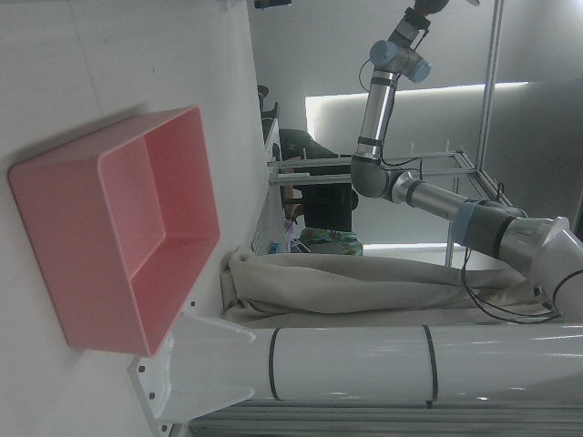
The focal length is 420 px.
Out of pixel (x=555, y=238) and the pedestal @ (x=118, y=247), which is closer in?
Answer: pedestal @ (x=118, y=247)
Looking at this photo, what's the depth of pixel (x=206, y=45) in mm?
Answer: 1054
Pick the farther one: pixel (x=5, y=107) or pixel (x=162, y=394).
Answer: pixel (x=162, y=394)
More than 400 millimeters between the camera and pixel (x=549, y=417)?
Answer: yes
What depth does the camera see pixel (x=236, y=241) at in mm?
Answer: 1283
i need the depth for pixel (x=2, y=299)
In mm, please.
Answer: 393
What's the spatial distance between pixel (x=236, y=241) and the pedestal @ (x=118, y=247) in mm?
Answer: 867
